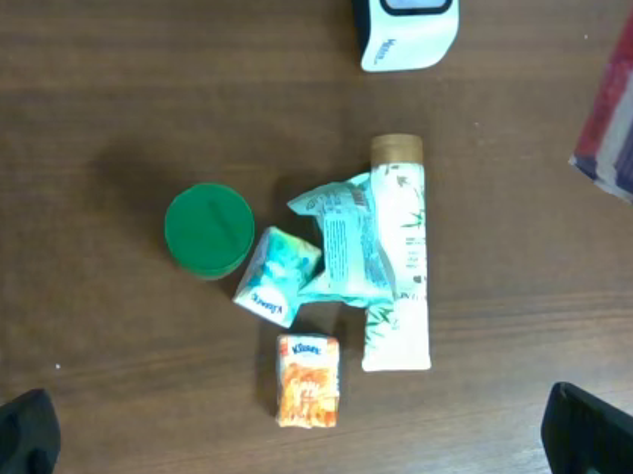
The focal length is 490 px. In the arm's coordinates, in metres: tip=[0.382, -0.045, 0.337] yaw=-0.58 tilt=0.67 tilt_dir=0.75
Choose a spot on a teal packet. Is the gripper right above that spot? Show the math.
Teal packet: pixel (283, 261)
Going straight down, the gripper lands at: (228, 352)
Offset right in the image ≈ 0.043 m
Offset up in the image ≈ 0.077 m
Image right, in the arm's axes = (cos(yaw), sin(yaw)) = (cos(-0.58), sin(-0.58)) = (0.836, -0.548)
Image up, in the arm's axes = (-sin(yaw), cos(yaw)) = (0.548, 0.836)
Move = offset right * image right + offset up * image up = 0.043 * (0.836, -0.548) + 0.077 * (0.548, 0.836) = (0.078, 0.041) m
Goal = tip + move = (0.382, -0.045) + (0.078, 0.041) = (0.460, -0.004) m
Length of the move = sqrt(0.078^2 + 0.041^2) = 0.088 m
Lined up (within 0.02 m)? 0.088 >= 0.02, so no
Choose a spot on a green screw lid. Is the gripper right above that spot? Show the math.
Green screw lid: pixel (209, 224)
Going straight down, the gripper lands at: (228, 352)
Offset right in the image ≈ -0.020 m
Offset up in the image ≈ 0.094 m
Image right, in the arm's axes = (cos(yaw), sin(yaw)) = (cos(-0.58), sin(-0.58)) = (0.836, -0.548)
Image up, in the arm's axes = (-sin(yaw), cos(yaw)) = (0.548, 0.836)
Move = offset right * image right + offset up * image up = -0.020 * (0.836, -0.548) + 0.094 * (0.548, 0.836) = (0.035, 0.090) m
Goal = tip + move = (0.382, -0.045) + (0.035, 0.090) = (0.417, 0.045) m
Length of the move = sqrt(0.035^2 + 0.090^2) = 0.097 m
Lined up (within 0.02 m)? 0.097 >= 0.02, so no
